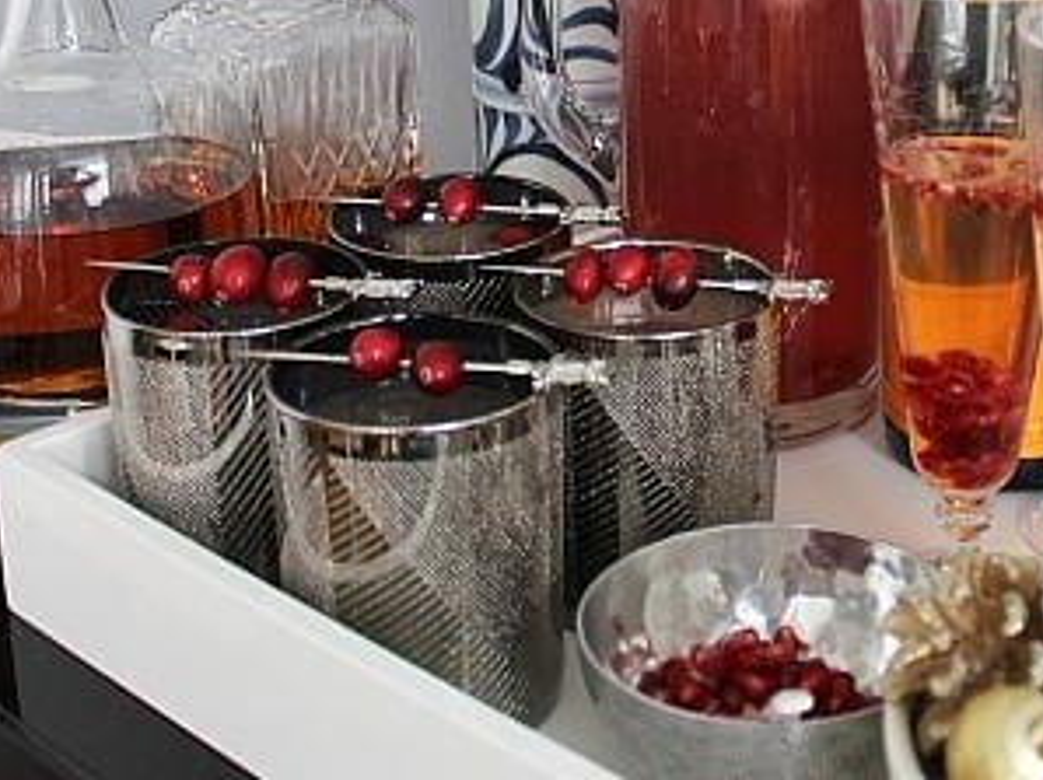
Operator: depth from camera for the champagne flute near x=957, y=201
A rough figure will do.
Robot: Approximately 1111 mm.
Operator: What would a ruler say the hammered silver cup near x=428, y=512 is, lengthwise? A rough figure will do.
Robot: It's 121 mm long.
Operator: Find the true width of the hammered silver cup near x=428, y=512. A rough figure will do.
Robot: Close to 86 mm.
